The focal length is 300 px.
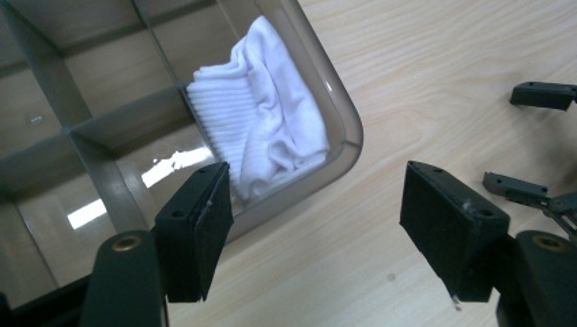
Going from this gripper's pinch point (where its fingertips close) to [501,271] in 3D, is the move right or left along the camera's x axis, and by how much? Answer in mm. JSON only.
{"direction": "right", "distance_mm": 40}

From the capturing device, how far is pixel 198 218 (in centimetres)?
7.3

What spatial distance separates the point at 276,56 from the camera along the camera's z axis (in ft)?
0.509

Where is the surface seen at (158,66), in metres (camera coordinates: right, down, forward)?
(-0.091, -0.068, 0.205)

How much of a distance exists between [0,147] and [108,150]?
60mm

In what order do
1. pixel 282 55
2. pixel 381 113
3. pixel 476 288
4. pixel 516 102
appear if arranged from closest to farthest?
pixel 476 288
pixel 282 55
pixel 381 113
pixel 516 102

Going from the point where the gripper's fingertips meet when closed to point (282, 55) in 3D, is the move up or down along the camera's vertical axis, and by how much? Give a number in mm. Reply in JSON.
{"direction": "up", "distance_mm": 64}

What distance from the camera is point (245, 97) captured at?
16.4 cm

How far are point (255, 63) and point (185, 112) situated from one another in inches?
2.70

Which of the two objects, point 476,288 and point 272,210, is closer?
point 476,288

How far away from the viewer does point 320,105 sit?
0.150 meters

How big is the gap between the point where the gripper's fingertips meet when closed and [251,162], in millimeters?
47

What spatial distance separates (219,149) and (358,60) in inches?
5.65

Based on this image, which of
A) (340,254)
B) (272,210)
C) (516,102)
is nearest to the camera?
(272,210)

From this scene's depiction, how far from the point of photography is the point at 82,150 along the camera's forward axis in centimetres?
14.7

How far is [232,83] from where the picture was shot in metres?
0.158

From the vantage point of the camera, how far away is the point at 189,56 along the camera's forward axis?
210 millimetres

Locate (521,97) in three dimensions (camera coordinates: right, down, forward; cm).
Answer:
(20.1, -5.7, 25.3)

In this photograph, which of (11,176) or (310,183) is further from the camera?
(11,176)

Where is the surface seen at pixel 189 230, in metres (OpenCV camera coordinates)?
(-0.023, 0.016, 0.069)

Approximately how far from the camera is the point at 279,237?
0.208m

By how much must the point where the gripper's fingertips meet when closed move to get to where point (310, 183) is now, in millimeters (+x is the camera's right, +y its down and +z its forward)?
(0, 1, 20)

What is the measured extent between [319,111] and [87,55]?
0.533 feet

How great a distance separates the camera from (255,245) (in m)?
0.204

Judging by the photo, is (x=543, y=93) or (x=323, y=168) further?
(x=543, y=93)

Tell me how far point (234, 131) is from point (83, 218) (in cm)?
11.2
